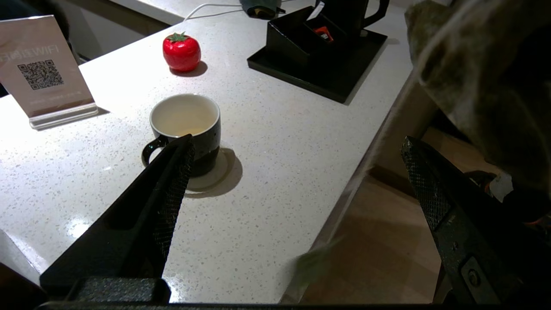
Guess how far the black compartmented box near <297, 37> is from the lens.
Roughly 0.627 meters.
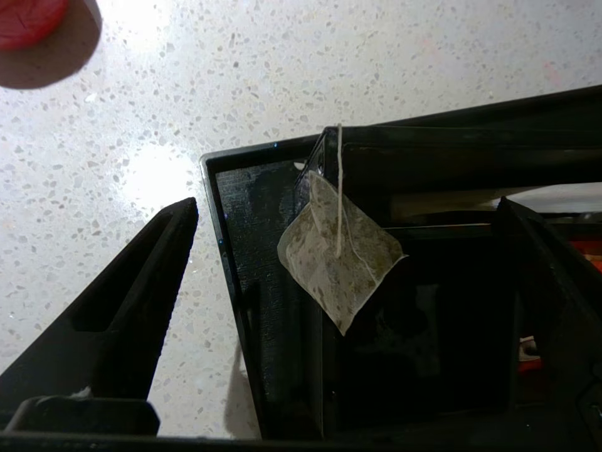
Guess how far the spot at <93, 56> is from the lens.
Roughly 0.220 meters.
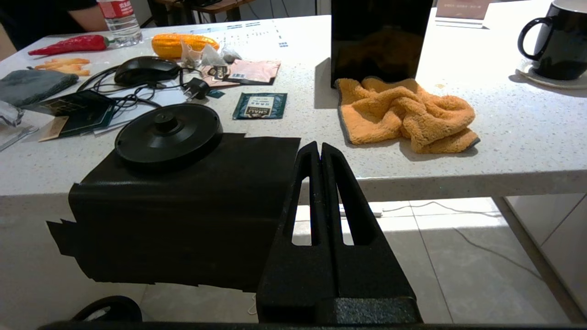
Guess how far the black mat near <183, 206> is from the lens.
Roughly 0.325 meters.
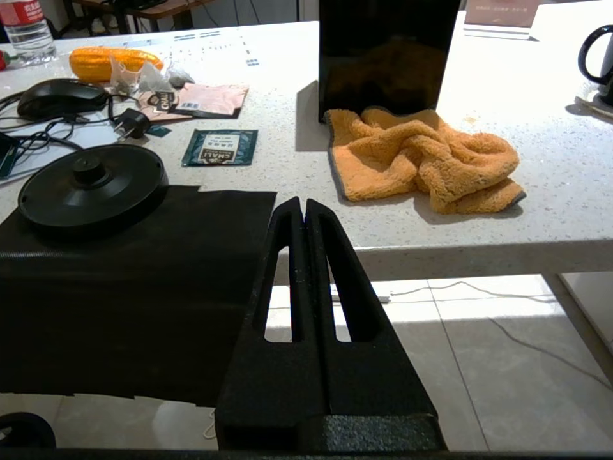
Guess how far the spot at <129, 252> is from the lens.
Roughly 0.318 meters.
